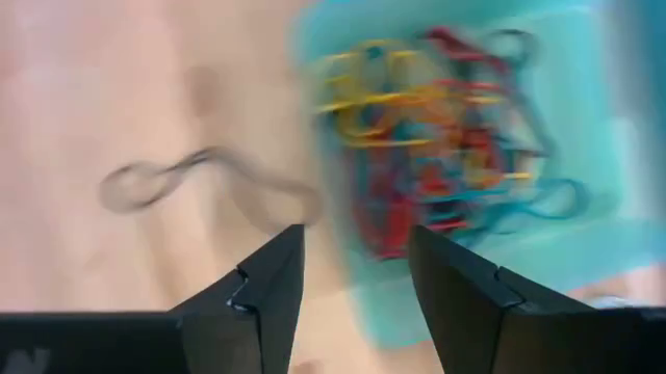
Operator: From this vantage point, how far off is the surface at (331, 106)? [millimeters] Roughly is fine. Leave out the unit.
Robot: 231
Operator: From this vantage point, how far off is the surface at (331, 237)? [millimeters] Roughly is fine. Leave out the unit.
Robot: 240
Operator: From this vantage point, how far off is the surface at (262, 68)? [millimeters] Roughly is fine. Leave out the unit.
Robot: 229
